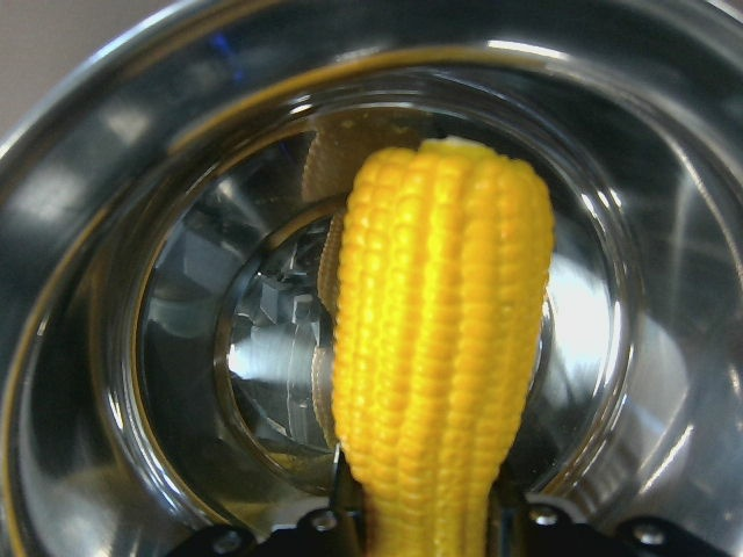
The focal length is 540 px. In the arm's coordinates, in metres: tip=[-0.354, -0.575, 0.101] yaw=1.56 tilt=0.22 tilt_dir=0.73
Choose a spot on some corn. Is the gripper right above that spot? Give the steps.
Corn: at (447, 243)
Going straight down, the gripper lands at: (416, 473)
Error right in the picture: about 0.000 m
Error up in the picture: about 0.075 m
Picture right, in the arm's axes = (cos(yaw), sin(yaw)) = (cos(1.56), sin(1.56)) = (0.011, 1.000)
Picture up, in the arm's axes = (-sin(yaw), cos(yaw)) = (-1.000, 0.011)
Move = error right * picture right + error up * picture up = 0.000 * (0.011, 1.000) + 0.075 * (-1.000, 0.011) = (-0.075, 0.001) m
Goal = tip + move = (-0.354, -0.575) + (-0.075, 0.001) = (-0.429, -0.574) m
Distance to move = sqrt((-0.075)^2 + 0.001^2) = 0.075 m
Lined up (within 0.02 m)? 0.075 >= 0.02, so no
